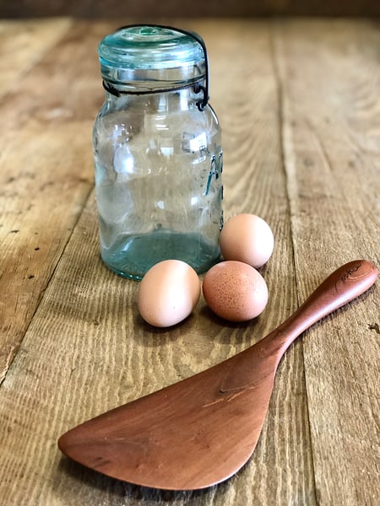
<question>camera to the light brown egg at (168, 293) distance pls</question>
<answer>0.609 meters.</answer>
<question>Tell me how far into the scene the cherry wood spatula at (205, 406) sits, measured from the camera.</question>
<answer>0.548 meters.</answer>
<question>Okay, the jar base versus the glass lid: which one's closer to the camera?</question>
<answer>The glass lid.</answer>
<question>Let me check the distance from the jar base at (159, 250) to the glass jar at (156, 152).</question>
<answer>0.081 meters.</answer>
